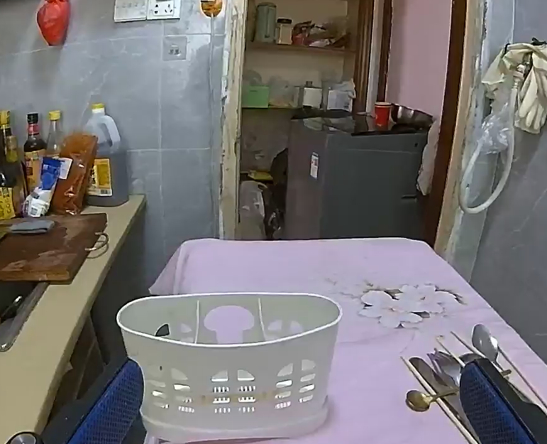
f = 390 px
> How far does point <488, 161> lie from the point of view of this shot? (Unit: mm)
1069 mm
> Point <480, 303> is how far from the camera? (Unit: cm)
56.7 cm
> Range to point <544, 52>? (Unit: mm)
750 mm
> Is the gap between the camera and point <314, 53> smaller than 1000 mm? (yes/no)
No
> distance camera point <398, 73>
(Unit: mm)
1852 mm
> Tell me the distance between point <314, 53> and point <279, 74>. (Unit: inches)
10.1 in
